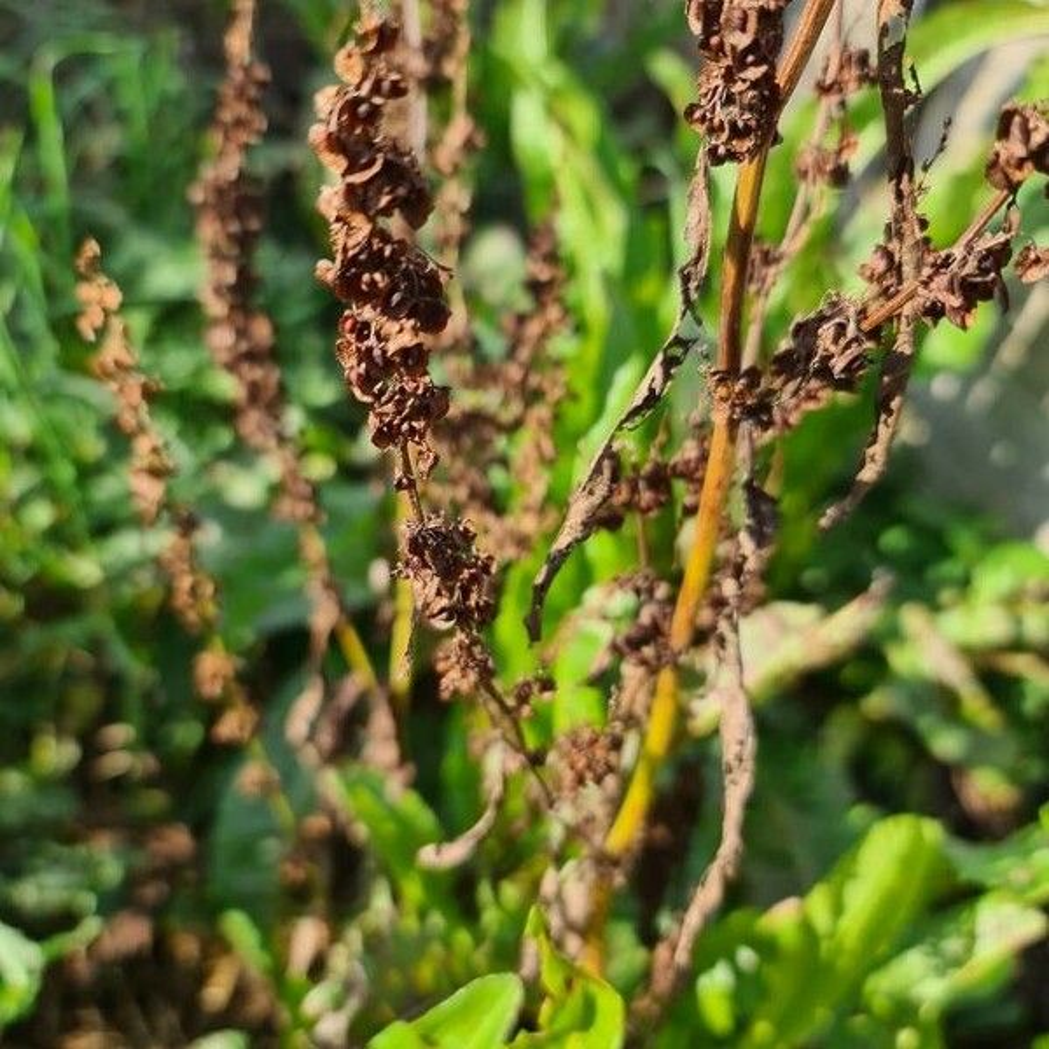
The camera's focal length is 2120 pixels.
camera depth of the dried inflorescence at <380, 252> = 26.2 cm
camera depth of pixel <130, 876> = 45.4 cm
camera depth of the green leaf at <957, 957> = 38.5 cm
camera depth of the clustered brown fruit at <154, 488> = 36.5 cm
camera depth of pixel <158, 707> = 48.4 cm
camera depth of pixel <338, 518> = 48.5 cm
